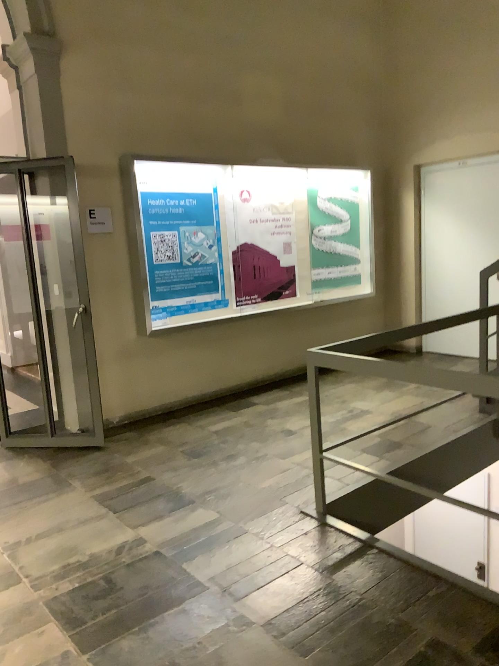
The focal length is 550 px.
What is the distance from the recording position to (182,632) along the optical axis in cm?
212

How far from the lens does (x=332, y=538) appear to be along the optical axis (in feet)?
8.93

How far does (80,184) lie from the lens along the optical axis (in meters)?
4.39

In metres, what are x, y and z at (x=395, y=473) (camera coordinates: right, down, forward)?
(0.97, 0.98, 3.66)

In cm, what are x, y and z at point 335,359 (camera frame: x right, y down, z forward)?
(43, 16, 273)

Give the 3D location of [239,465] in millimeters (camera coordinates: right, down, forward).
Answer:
(-61, 925, 3658)

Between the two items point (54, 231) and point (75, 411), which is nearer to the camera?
point (54, 231)

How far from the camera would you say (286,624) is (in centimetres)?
212

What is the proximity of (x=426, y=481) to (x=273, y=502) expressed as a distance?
120 centimetres

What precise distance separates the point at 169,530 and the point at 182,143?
3354 millimetres

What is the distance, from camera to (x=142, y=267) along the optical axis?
4.62 meters

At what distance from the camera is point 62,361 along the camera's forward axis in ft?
14.6

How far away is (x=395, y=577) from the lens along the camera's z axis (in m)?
2.36

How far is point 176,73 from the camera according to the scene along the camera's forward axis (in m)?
4.77

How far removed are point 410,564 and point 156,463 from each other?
1907 millimetres

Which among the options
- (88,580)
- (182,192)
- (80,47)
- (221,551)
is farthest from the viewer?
(182,192)

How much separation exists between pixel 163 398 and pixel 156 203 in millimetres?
1720

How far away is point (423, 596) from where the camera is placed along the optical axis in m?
2.23

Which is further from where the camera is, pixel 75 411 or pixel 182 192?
pixel 182 192

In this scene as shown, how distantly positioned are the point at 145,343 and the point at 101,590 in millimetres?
2605

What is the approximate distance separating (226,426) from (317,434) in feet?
5.63

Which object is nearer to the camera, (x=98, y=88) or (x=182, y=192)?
(x=98, y=88)

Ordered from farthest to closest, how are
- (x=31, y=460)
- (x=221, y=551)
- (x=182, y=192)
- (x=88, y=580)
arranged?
(x=182, y=192) > (x=31, y=460) > (x=221, y=551) > (x=88, y=580)
